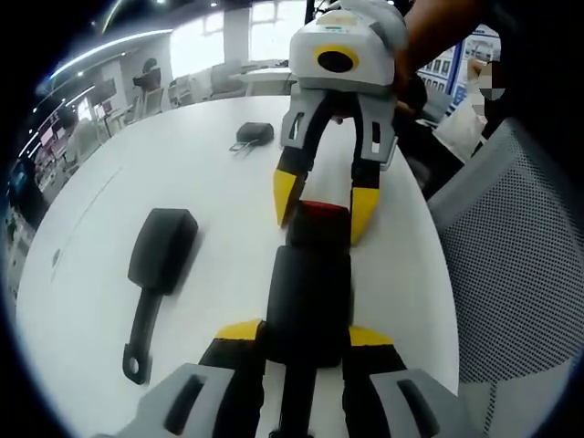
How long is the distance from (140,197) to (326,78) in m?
0.278

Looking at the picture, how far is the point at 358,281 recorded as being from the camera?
0.147 m

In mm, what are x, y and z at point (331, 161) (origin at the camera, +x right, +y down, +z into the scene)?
(42, -103, 253)

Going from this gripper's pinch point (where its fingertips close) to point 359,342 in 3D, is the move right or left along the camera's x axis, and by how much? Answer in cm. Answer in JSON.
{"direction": "right", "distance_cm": 2.6}

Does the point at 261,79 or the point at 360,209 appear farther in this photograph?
the point at 261,79

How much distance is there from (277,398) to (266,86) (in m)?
2.282

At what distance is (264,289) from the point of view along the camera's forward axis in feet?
0.463

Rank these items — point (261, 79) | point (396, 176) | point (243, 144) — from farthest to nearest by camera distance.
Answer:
1. point (261, 79)
2. point (243, 144)
3. point (396, 176)

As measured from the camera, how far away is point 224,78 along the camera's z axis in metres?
1.820

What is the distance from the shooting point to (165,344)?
10.4 cm

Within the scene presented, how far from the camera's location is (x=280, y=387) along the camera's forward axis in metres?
0.096

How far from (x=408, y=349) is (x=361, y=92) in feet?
0.697

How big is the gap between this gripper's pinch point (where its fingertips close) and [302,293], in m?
0.027

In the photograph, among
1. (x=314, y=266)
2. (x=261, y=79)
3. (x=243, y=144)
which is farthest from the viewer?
(x=261, y=79)

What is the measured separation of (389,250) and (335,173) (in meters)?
0.121

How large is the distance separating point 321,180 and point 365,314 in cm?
15.8

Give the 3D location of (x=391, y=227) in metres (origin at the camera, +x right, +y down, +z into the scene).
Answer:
(0.092, -0.008, 0.183)

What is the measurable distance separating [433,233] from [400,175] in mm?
105

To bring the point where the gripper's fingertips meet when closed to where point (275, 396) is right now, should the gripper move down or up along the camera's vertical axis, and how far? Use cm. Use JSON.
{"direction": "down", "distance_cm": 4.6}

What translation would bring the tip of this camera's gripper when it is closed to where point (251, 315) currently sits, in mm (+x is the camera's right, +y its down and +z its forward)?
(-40, -1, 12)

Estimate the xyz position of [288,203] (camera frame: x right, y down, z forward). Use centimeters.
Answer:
(-1.1, -2.8, 16.9)

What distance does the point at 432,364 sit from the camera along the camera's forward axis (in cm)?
10.1

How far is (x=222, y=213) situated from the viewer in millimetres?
187

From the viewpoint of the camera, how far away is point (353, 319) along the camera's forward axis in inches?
5.06

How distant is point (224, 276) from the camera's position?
146 mm

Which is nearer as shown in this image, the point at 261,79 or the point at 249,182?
the point at 249,182

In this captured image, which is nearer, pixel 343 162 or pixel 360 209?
pixel 360 209
